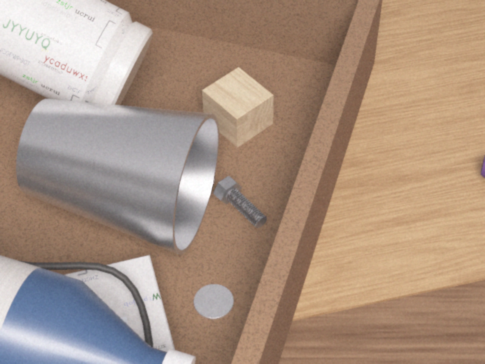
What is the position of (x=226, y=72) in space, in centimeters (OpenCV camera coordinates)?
(-1.2, -8.1, 75.3)

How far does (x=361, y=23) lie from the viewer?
0.68m

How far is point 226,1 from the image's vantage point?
2.432ft

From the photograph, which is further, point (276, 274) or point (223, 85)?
point (223, 85)

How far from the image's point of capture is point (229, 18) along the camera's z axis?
0.75 metres

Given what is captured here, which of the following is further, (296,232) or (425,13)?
(425,13)

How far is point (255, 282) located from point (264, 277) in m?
0.08

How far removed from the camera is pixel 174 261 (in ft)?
2.13

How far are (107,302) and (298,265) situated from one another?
4.47 inches

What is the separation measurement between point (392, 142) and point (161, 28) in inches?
7.93

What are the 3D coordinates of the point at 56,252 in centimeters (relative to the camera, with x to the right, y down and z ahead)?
(-11.9, 4.5, 65.4)

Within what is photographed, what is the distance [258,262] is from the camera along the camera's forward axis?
648 millimetres

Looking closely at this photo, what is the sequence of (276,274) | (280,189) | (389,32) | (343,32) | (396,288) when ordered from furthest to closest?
(389,32) → (343,32) → (280,189) → (396,288) → (276,274)

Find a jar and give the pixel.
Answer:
(71, 48)

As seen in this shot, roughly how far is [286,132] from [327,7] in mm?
92

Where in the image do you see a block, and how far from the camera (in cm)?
(239, 106), 69.1 cm

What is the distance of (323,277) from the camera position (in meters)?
0.64

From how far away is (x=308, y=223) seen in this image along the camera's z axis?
23.36 inches

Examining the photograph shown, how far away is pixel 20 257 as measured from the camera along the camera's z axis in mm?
652
